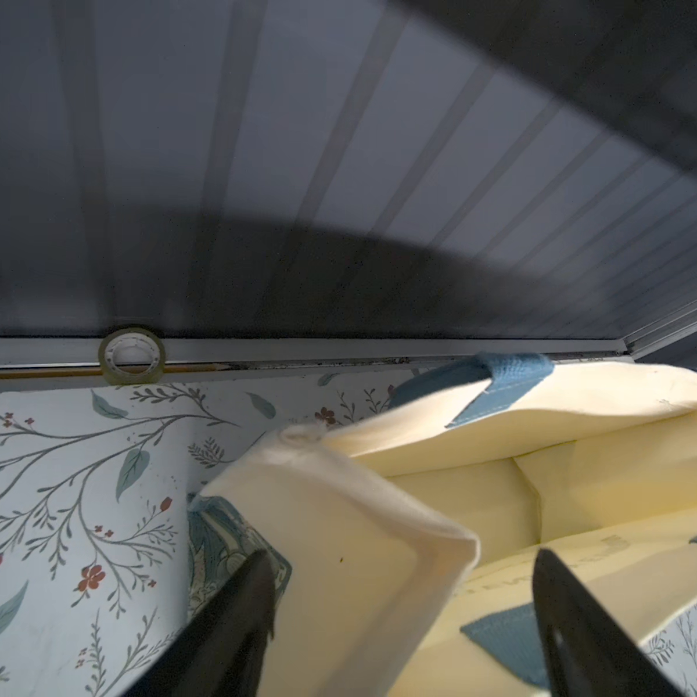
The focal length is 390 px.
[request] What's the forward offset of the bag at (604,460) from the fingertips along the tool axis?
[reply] 19 cm
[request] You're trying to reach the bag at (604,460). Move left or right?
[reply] right
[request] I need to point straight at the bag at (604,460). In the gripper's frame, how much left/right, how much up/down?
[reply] right: 17 cm, then down: 14 cm
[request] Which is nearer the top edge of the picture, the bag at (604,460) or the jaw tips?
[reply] the bag at (604,460)
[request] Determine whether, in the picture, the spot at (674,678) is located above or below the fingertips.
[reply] below
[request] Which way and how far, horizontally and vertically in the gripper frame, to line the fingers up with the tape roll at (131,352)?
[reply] left: 21 cm, then down: 5 cm
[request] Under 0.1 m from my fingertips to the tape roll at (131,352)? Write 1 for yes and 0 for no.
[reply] 0
